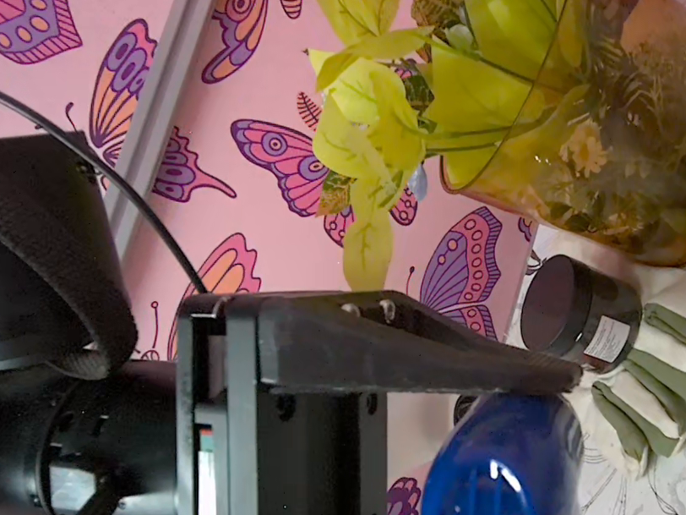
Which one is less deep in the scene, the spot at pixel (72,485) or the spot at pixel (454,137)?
spot at pixel (72,485)
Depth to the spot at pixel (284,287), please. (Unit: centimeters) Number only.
65
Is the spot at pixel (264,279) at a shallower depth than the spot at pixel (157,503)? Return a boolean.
False
